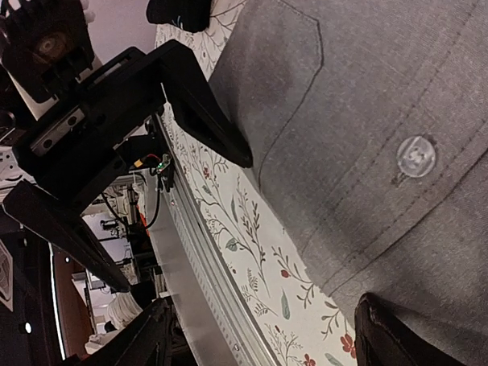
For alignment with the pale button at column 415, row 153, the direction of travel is right.
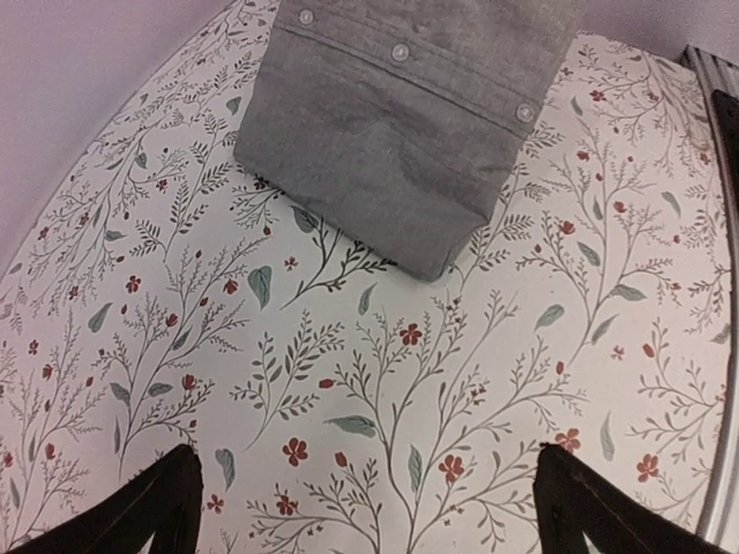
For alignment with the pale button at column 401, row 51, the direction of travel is right.
